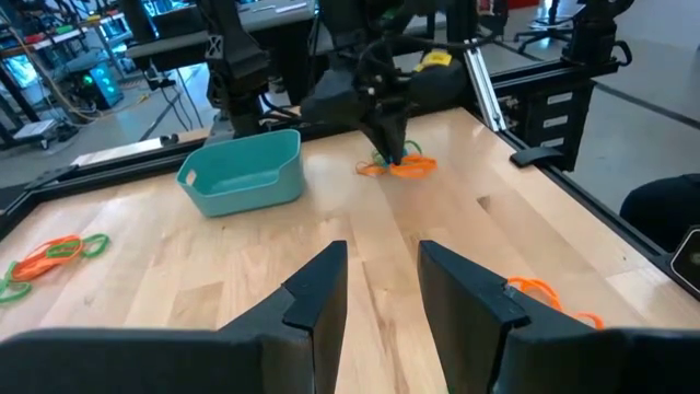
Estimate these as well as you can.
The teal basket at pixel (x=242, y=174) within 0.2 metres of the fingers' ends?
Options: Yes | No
No
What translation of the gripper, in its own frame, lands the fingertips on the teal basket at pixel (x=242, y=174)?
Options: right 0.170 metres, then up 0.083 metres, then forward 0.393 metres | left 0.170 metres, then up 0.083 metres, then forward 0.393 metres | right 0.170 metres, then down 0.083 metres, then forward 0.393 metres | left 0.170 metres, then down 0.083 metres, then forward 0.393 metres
left 0.170 metres, then down 0.083 metres, then forward 0.393 metres
